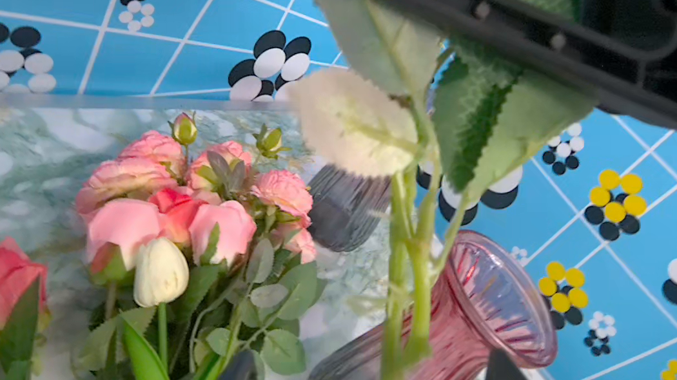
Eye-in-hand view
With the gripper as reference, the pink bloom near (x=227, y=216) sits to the left.
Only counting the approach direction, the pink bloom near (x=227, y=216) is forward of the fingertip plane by 9 inches.
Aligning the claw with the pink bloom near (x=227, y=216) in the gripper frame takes 5 inches left and 6 inches down.
